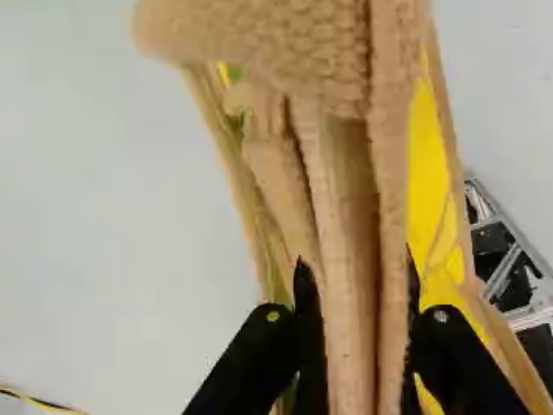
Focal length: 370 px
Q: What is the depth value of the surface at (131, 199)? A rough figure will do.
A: 118 cm
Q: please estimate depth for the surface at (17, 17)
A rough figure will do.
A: 101 cm
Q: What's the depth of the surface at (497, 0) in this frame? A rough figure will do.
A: 73 cm
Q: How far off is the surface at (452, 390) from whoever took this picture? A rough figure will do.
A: 11 cm
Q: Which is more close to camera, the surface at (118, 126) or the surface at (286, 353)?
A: the surface at (286, 353)
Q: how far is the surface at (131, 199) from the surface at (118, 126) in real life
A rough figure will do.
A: 22 cm
